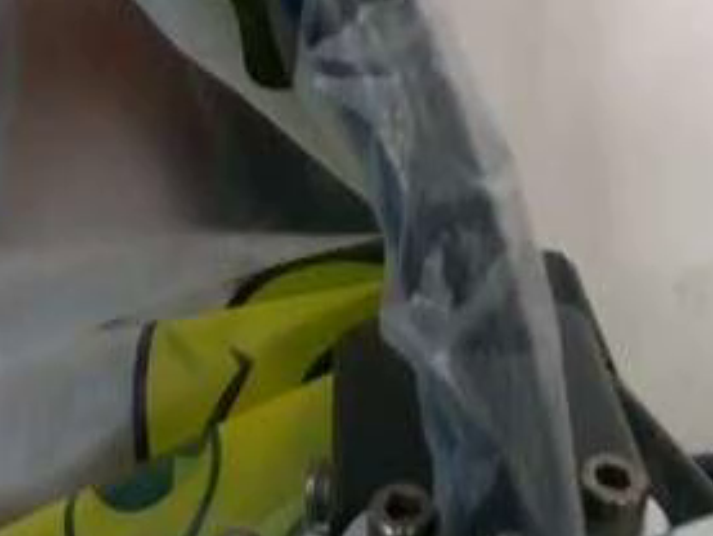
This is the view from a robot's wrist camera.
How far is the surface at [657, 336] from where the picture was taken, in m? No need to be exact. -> It's about 0.49 m away.
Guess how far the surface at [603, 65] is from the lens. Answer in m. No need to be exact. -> Depth: 0.42 m.
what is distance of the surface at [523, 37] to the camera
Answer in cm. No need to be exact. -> About 42 cm from the camera.
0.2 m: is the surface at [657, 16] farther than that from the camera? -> yes
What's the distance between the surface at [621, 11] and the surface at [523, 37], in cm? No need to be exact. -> Straight line: 5 cm.
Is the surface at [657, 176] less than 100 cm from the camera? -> yes
